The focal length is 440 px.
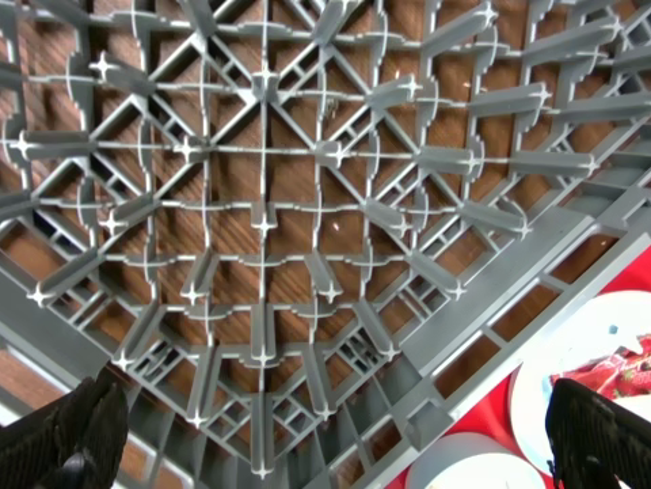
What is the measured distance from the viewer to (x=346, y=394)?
1.118 feet

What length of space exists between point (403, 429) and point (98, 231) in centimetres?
23.7

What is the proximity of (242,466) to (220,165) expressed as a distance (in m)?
0.228

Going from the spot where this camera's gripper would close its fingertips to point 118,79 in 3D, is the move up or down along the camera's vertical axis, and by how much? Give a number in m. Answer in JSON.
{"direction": "up", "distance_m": 0.121}

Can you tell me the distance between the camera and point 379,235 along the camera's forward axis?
32.7cm

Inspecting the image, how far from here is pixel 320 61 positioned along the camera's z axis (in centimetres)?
28.7

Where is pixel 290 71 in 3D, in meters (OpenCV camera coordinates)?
(-0.022, -0.113, 0.287)

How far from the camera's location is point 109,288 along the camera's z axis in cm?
30.3

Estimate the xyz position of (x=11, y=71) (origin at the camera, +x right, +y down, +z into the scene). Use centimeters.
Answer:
(-17.9, -9.9, 25.4)

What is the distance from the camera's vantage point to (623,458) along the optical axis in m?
0.069

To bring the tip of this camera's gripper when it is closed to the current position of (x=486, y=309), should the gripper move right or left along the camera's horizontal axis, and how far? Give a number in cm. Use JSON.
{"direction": "right", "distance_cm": 10.9}

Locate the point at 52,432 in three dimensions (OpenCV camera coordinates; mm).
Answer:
(-45, 31, 73)

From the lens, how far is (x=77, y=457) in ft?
0.267

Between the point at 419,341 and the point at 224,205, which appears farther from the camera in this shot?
the point at 419,341

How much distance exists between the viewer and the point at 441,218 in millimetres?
325

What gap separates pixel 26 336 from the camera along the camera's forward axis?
10.46 inches

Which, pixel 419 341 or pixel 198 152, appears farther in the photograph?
pixel 419 341

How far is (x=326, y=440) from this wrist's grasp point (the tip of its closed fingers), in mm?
261

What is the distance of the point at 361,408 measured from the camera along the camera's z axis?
1.071 ft

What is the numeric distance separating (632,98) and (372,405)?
0.856 feet

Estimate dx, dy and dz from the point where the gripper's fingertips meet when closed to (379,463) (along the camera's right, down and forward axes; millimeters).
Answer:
(32, 103, 178)

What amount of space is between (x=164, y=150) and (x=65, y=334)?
0.451ft

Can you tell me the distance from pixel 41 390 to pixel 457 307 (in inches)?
12.45

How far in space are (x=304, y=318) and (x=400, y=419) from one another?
0.101 m

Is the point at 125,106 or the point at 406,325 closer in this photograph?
the point at 125,106
